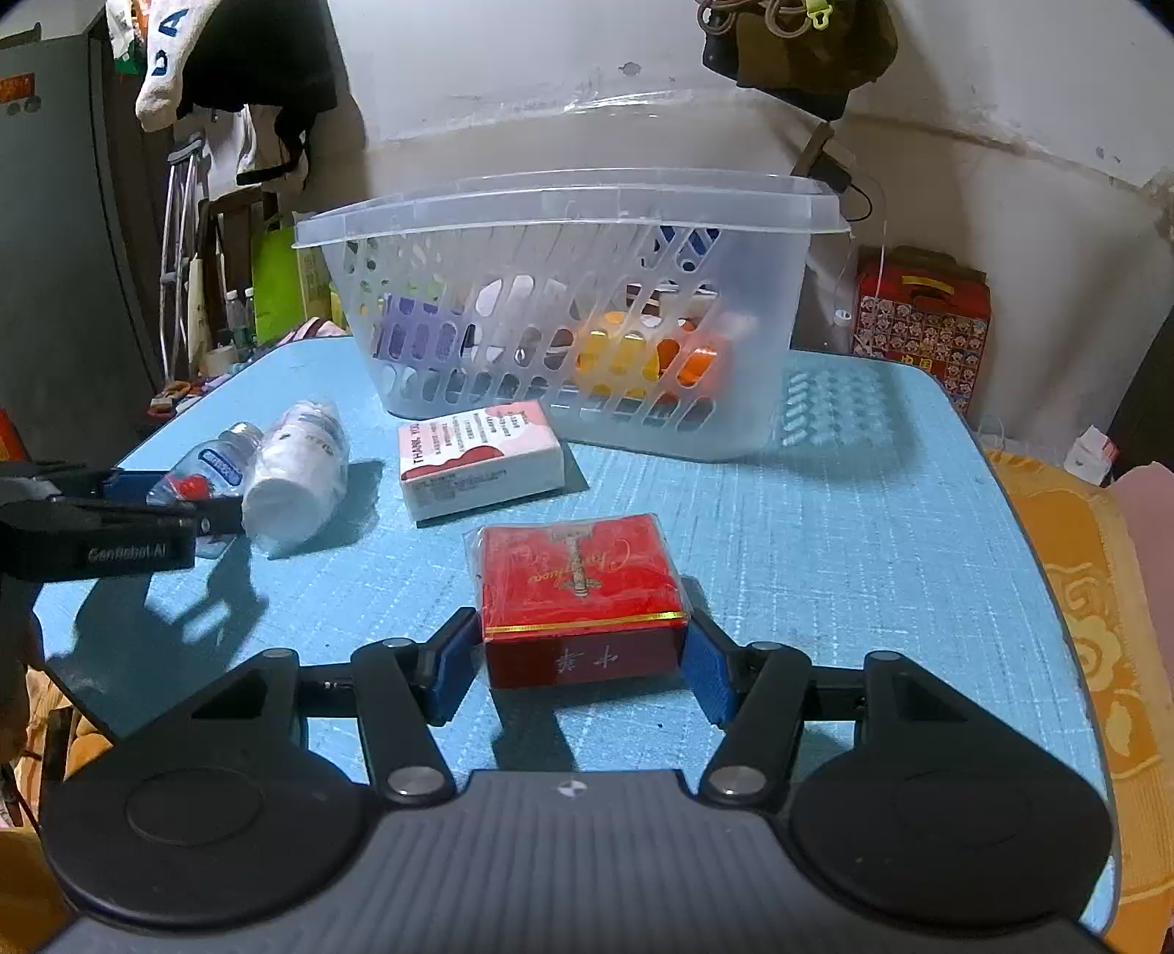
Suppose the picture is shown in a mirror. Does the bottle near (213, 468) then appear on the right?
yes
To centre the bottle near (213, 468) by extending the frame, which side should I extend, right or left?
left
